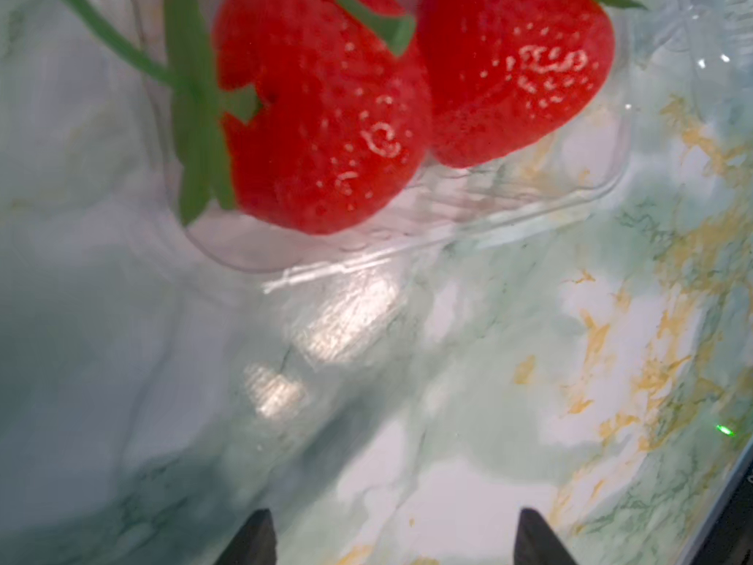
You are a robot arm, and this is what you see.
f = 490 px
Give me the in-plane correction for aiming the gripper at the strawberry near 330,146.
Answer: 0.8 centimetres left, 6.9 centimetres up
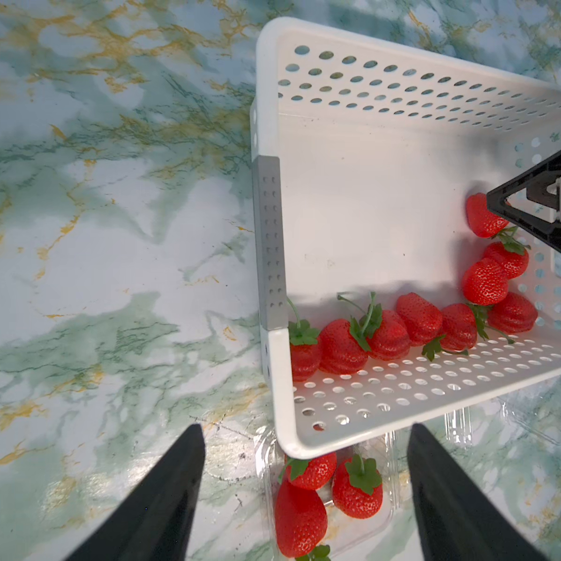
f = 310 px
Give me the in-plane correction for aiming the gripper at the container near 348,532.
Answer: 4.3 centimetres right, 23.0 centimetres down
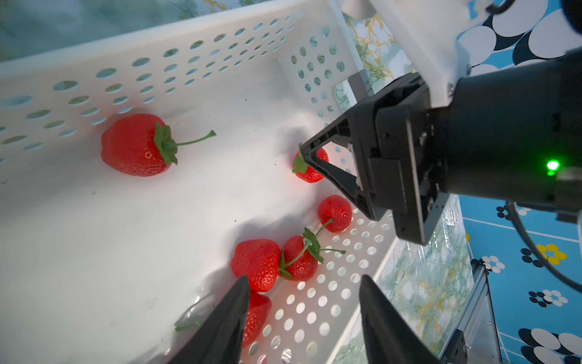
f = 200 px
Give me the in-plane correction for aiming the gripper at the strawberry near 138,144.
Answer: 10.4 centimetres left, 4.4 centimetres up
